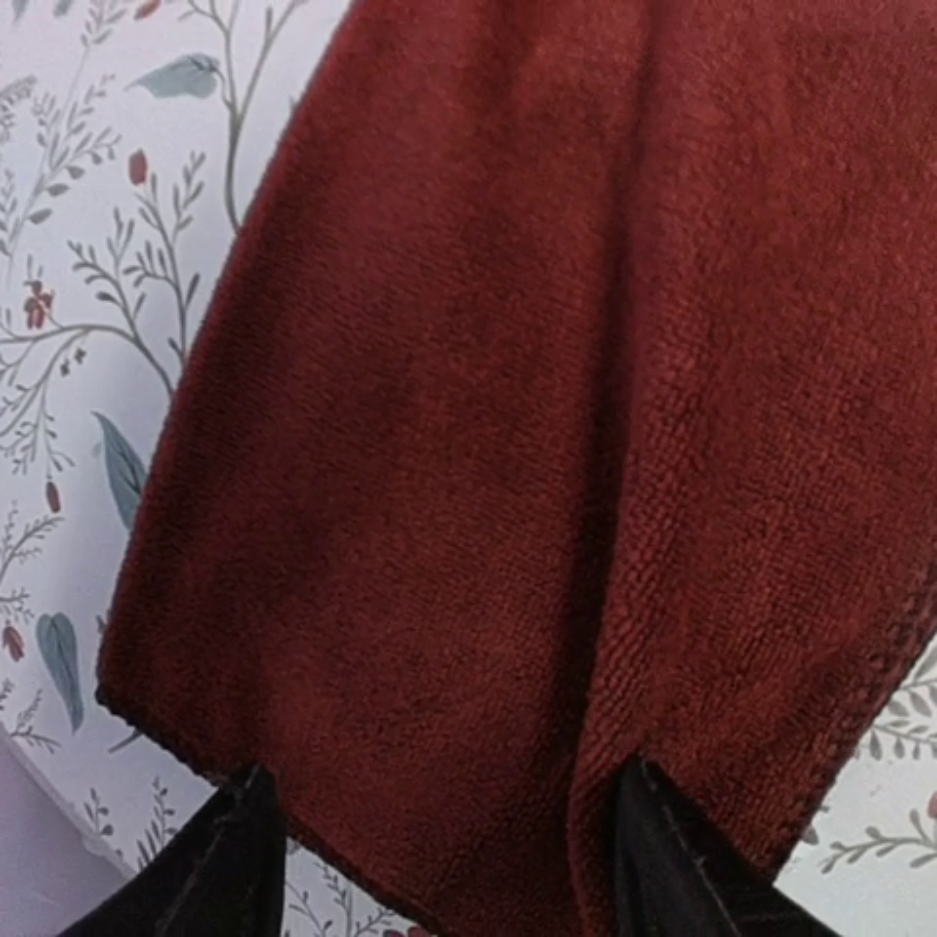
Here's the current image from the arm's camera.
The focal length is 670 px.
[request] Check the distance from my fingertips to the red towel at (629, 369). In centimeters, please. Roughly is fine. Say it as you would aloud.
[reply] seven centimetres
